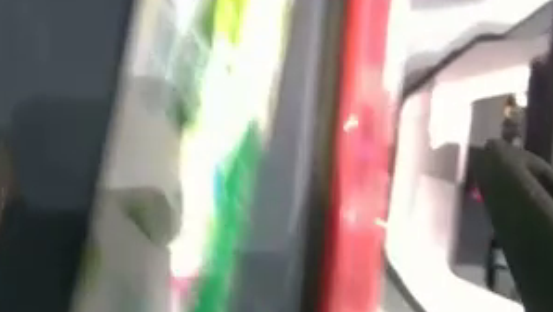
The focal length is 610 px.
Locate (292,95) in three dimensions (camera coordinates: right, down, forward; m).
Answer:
(0.004, -0.019, 0.201)

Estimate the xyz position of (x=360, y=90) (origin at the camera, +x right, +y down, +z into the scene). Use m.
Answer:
(0.027, -0.022, 0.208)

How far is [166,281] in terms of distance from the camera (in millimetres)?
151

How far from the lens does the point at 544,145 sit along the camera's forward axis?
0.415 m

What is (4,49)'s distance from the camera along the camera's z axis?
202 millimetres

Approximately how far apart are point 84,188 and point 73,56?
0.045 m

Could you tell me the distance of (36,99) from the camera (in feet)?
0.661

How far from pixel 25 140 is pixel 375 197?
0.122 metres

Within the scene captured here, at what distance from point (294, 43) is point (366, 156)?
0.147ft

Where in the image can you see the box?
(179,225)

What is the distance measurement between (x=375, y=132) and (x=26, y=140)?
0.120 m

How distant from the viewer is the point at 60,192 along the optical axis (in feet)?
0.661

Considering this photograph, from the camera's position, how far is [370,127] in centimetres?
21.0

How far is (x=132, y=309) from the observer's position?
0.151 m

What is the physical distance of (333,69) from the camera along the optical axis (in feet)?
0.673
